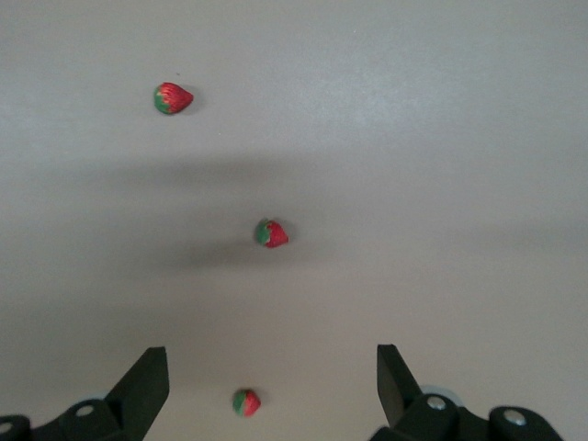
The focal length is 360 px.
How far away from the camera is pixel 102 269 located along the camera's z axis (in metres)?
0.433

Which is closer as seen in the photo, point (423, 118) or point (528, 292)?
point (423, 118)

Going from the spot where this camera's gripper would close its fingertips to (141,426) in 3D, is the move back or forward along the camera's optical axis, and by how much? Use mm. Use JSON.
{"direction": "back", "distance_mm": 40}

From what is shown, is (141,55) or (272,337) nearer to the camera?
(141,55)

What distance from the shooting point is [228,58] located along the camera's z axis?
14.57 inches

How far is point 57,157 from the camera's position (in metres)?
0.398

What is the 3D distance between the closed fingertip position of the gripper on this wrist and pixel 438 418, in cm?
8.4

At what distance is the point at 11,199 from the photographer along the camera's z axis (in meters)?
0.411

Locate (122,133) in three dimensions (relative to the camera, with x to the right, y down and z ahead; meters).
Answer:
(-0.192, -0.098, 0.391)

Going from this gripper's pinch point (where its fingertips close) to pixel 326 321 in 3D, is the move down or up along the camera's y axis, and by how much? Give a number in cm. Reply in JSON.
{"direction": "down", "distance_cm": 6.5}

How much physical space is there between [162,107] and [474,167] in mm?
344

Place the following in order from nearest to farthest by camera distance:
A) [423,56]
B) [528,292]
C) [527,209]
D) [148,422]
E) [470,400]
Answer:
[148,422], [423,56], [527,209], [528,292], [470,400]

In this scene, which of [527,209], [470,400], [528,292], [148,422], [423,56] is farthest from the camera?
[470,400]

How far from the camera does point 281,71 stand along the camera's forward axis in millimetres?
373

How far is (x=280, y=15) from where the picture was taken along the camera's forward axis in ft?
1.177

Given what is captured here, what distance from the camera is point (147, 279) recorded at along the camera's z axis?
43.6 centimetres

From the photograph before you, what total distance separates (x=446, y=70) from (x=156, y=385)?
385mm

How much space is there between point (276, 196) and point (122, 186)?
17.7cm

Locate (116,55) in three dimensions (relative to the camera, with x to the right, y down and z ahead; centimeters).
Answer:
(-18.9, -17.5, 37.0)

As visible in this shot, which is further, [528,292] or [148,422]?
[528,292]

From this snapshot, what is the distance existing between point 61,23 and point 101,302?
31.7 centimetres

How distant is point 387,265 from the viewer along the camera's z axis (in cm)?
42.8

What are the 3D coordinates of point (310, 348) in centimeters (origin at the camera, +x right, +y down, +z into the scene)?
(1.8, 16.4, 46.0)

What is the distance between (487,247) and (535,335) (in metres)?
0.142

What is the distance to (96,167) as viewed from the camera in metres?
0.401

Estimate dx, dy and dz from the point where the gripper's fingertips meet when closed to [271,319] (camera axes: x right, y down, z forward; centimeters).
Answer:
(-2.1, 6.3, 28.5)

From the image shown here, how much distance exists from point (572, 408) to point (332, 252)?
1.312 ft
